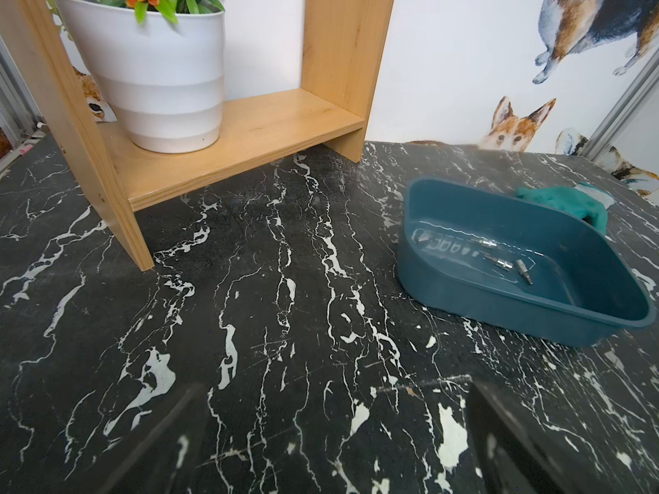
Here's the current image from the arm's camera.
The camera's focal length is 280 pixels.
Prompt: You're trying to reach the teal storage box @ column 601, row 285. Move left or right? Return JSON.
Response: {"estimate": "right"}

Prompt: Depth to the teal storage box, please. Report lengths in inches. Return JSON.
Response: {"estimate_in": 12.3}

